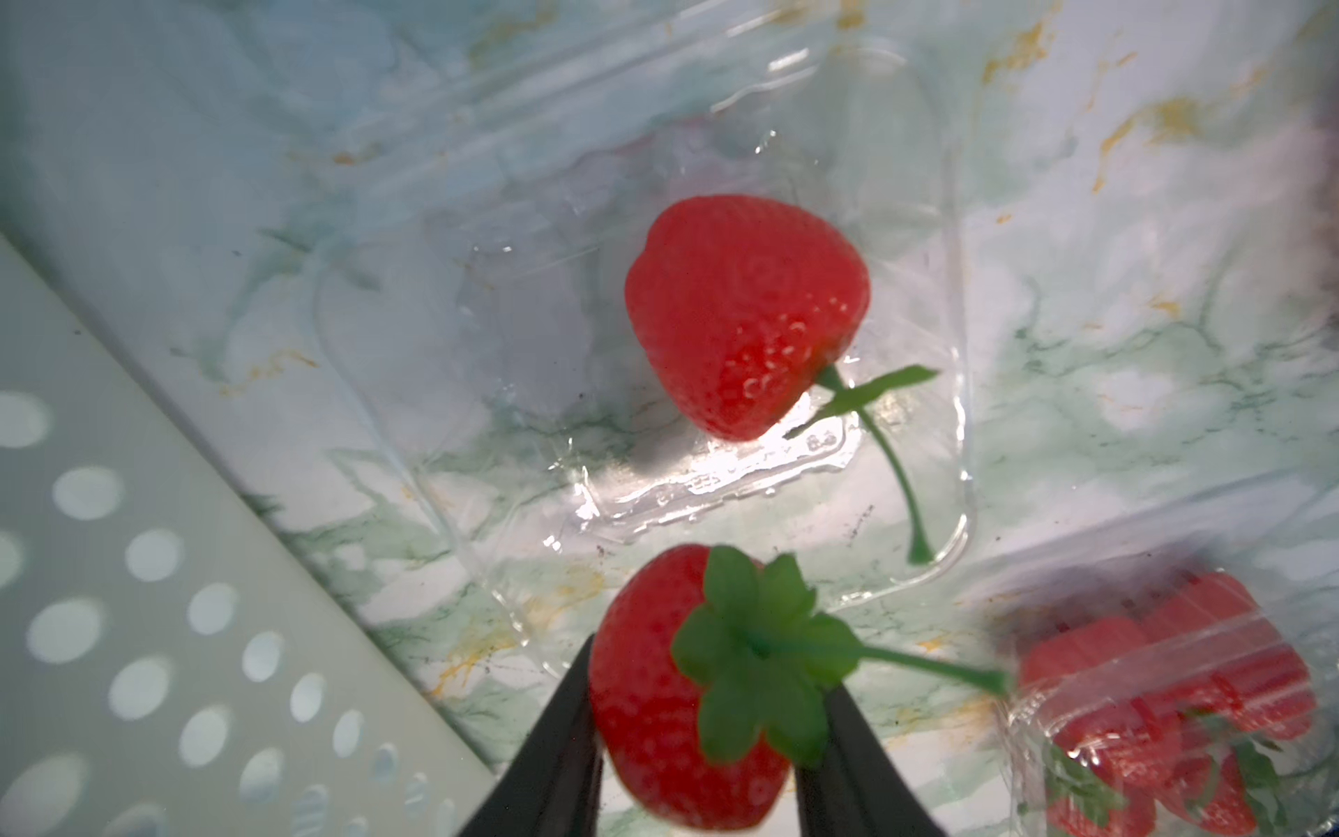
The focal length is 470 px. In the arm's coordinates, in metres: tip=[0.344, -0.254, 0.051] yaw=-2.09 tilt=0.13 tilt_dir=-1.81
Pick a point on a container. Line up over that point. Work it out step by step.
Container: at (471, 329)
Going straight down, the gripper lands at: (672, 524)
Offset right in the picture ≈ -0.044 m
Offset up in the picture ≈ 0.054 m
Picture right, in the arm's axes = (cos(yaw), sin(yaw)) = (cos(-2.09), sin(-2.09)) = (-0.496, -0.868)
Picture up, in the arm's axes = (-sin(yaw), cos(yaw)) = (0.868, -0.496)
Move = offset right * picture right + offset up * picture up = -0.044 * (-0.496, -0.868) + 0.054 * (0.868, -0.496) = (0.069, 0.011) m
Goal = tip + move = (0.344, -0.254) + (0.069, 0.011) = (0.413, -0.243) m
Length of the move = sqrt(0.069^2 + 0.011^2) = 0.070 m
Lined up before moving (within 0.02 m)? 0.070 >= 0.02, so no
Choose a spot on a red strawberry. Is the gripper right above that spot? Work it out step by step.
Red strawberry: at (746, 291)
Going straight down, the gripper lands at: (672, 524)
Offset right in the picture ≈ 0.012 m
Offset up in the picture ≈ 0.066 m
Picture right, in the arm's axes = (cos(yaw), sin(yaw)) = (cos(-2.09), sin(-2.09)) = (-0.496, -0.868)
Picture up, in the arm's axes = (-sin(yaw), cos(yaw)) = (0.868, -0.496)
Move = offset right * picture right + offset up * picture up = 0.012 * (-0.496, -0.868) + 0.066 * (0.868, -0.496) = (0.051, -0.043) m
Goal = tip + move = (0.344, -0.254) + (0.051, -0.043) = (0.395, -0.297) m
Length of the move = sqrt(0.051^2 + (-0.043)^2) = 0.067 m
Lined up (within 0.02 m)? 0.067 >= 0.02, so no
